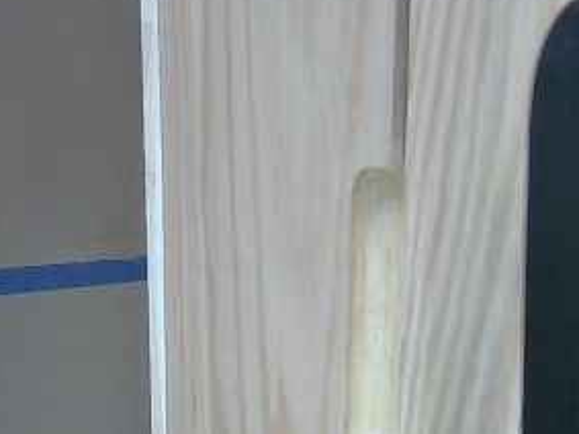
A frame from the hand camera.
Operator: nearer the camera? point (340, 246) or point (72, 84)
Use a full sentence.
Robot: In this photo, of point (340, 246) and point (72, 84), the one closer to the camera is point (340, 246).
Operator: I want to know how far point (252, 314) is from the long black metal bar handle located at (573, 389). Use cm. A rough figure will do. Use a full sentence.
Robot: The long black metal bar handle located at (573, 389) lies at a distance from point (252, 314) of about 16 centimetres.
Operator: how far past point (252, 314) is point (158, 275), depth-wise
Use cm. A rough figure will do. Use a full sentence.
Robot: The depth gap between point (252, 314) and the farther point (158, 275) is 6 centimetres.
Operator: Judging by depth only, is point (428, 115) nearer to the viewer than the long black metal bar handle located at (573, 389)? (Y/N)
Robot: N.
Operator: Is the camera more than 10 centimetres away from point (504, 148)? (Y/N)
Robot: Y.
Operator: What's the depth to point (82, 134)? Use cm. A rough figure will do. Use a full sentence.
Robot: Point (82, 134) lies at roughly 34 centimetres from the camera.
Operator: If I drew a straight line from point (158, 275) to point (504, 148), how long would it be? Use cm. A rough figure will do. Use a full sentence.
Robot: The distance separating point (158, 275) and point (504, 148) is roughly 19 centimetres.
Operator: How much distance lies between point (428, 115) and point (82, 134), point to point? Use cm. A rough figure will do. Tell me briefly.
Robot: Straight-line distance, point (428, 115) to point (82, 134): 17 centimetres.
